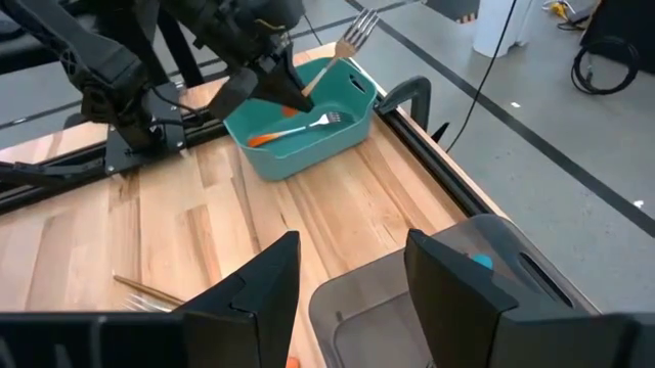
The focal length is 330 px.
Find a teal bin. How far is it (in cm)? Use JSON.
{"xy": [344, 92], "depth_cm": 52.9}
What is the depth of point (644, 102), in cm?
162.3
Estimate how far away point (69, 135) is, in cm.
60.8
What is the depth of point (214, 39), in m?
0.34
